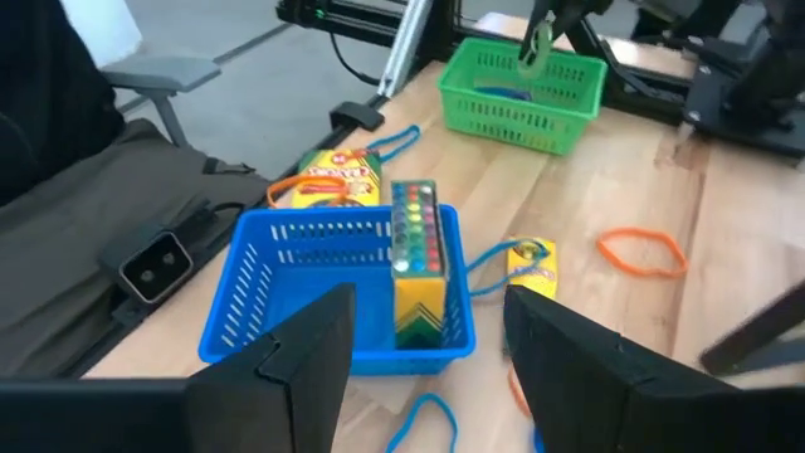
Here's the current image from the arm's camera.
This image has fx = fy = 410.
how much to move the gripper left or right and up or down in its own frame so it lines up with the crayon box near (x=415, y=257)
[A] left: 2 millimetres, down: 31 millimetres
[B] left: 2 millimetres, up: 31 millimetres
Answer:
A
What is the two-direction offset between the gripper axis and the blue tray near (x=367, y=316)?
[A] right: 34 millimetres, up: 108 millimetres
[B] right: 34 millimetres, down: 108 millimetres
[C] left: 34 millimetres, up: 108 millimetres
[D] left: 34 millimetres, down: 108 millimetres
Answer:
D
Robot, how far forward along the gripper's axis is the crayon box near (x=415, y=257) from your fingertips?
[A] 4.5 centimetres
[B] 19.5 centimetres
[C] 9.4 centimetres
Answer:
C
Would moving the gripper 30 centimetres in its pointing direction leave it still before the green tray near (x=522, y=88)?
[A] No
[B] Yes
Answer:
B
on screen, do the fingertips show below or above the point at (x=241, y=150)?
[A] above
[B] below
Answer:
B
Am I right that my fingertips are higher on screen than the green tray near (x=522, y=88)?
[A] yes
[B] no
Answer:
B
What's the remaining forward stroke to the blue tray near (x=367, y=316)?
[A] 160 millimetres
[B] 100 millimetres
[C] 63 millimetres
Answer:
A
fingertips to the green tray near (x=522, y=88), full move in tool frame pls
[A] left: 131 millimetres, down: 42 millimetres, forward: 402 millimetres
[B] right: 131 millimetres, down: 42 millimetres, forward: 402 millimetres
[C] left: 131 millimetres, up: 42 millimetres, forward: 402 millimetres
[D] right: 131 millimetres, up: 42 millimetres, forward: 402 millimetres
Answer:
D
